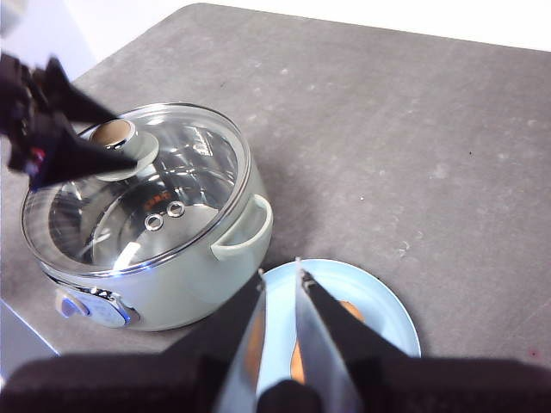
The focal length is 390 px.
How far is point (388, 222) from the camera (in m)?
0.484
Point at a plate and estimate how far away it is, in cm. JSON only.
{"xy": [347, 283], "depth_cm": 42.7}
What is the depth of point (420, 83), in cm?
65.2
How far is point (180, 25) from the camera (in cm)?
94.1
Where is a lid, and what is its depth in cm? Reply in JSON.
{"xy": [117, 223], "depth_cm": 49.2}
